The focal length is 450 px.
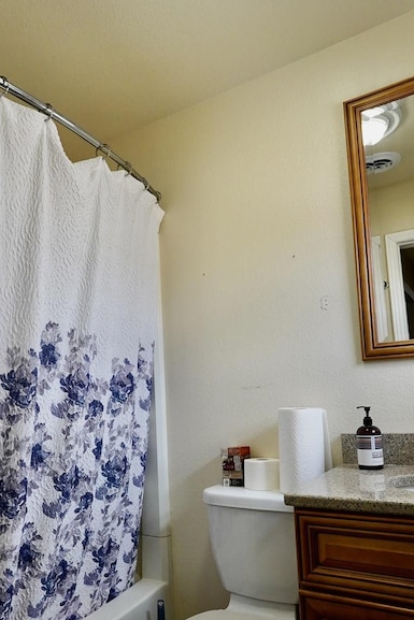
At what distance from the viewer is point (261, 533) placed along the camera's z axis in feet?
4.43

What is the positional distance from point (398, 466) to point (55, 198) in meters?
1.35

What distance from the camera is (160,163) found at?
81.7 inches

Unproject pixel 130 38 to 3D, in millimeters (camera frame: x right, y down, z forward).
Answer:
(-261, -899, 1639)

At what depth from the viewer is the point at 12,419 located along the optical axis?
3.99 ft

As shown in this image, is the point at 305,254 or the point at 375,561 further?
the point at 305,254

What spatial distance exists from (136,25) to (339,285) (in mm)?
1081

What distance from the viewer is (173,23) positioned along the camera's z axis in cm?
160

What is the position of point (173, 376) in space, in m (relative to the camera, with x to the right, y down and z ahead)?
(-0.14, 0.29, 1.89)

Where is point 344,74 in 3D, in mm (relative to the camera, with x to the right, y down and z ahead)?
(474, -803, 1710)

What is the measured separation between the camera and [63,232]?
1.47 m

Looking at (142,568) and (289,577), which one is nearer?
(289,577)

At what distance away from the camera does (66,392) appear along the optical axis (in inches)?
55.2

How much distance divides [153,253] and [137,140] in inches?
22.9

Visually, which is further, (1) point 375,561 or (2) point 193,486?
(2) point 193,486

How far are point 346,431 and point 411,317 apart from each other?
42cm

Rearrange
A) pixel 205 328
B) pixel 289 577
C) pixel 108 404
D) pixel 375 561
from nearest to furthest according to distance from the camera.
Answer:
pixel 375 561 → pixel 289 577 → pixel 108 404 → pixel 205 328

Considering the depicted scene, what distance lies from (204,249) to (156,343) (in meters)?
0.44

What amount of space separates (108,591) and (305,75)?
6.57ft

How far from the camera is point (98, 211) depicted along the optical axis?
1.62 metres

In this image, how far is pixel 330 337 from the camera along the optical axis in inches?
62.3

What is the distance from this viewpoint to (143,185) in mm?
1904

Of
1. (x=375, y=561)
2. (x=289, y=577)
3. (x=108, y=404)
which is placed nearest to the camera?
(x=375, y=561)
